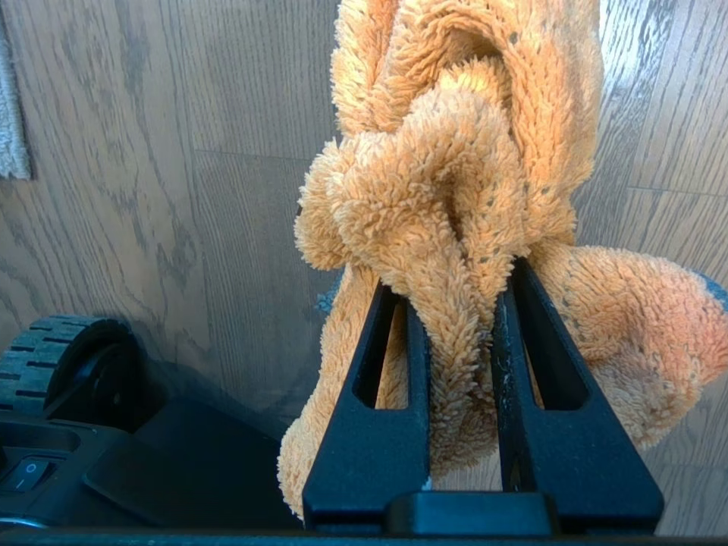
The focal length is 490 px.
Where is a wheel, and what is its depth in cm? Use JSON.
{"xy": [47, 361], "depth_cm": 40.4}
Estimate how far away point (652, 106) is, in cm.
40.0
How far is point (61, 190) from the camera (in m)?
0.454
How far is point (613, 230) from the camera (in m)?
0.446
